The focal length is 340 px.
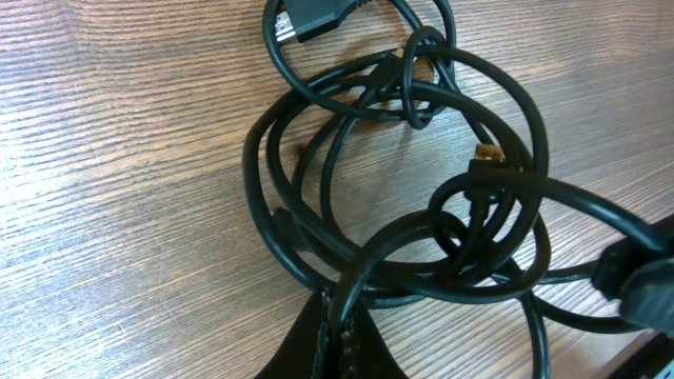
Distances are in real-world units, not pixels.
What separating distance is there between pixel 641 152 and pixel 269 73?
372 millimetres

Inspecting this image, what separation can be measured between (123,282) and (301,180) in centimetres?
9.4

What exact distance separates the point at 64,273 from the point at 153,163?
5.8 cm

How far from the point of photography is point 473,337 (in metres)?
0.27

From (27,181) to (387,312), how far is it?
7.82 inches

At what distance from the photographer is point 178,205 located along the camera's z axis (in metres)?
0.16

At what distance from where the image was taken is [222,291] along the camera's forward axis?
0.570ft

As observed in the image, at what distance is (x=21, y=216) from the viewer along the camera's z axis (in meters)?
0.13

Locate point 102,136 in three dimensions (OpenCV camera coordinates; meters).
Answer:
(-0.098, -0.022, 0.141)

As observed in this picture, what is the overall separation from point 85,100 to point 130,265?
0.239 feet

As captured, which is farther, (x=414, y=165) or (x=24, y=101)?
(x=414, y=165)

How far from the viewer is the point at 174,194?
0.513 ft

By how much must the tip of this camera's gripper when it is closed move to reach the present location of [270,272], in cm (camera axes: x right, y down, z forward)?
(-3.5, 1.0, 8.8)

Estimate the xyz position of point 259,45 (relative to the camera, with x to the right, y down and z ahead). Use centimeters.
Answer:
(-3.7, -6.9, 16.2)

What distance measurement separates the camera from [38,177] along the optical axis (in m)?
0.13

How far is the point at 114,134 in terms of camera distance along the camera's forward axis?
0.14m

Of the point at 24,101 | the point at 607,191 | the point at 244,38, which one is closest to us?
the point at 24,101

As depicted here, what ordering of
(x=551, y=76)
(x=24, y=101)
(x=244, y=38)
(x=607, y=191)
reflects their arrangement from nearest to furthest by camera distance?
(x=24, y=101) → (x=244, y=38) → (x=551, y=76) → (x=607, y=191)

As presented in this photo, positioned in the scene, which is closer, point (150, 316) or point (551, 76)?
point (150, 316)

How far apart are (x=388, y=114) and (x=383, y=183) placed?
46mm

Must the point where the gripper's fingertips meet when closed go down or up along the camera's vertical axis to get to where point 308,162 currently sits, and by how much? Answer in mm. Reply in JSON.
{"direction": "up", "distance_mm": 48}

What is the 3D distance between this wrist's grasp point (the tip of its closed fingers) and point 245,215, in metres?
0.09

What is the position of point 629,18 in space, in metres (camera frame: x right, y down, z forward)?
(0.246, -0.145, 0.286)

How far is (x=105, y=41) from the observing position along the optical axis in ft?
0.45

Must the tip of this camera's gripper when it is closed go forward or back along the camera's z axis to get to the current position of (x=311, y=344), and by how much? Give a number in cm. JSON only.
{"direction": "back", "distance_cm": 3.1}

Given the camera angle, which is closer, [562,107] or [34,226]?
[34,226]

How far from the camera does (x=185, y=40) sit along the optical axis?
5.83 inches
